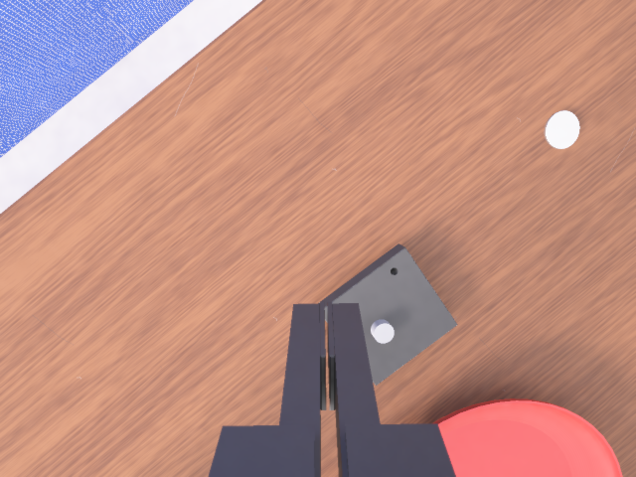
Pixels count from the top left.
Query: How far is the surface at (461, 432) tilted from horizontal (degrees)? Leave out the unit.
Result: 1
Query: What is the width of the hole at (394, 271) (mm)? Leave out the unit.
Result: 5
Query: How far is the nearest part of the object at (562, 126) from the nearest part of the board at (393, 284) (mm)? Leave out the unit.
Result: 116
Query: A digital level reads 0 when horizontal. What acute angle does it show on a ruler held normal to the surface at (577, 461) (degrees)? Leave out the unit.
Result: 67
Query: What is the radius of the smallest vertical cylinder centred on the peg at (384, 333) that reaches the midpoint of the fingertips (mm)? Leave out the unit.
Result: 74
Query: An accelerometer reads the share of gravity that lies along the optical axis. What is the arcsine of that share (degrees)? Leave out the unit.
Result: 77
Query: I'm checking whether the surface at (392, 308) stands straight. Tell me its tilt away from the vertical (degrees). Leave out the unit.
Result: 90
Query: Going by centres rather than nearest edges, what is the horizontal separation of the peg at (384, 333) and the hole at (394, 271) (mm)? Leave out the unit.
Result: 38
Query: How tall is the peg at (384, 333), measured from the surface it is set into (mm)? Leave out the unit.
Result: 7
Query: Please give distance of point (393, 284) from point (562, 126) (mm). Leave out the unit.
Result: 149
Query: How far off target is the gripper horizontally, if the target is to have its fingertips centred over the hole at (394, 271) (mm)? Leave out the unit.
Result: 63
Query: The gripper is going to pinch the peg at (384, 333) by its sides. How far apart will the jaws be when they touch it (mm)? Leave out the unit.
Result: 13
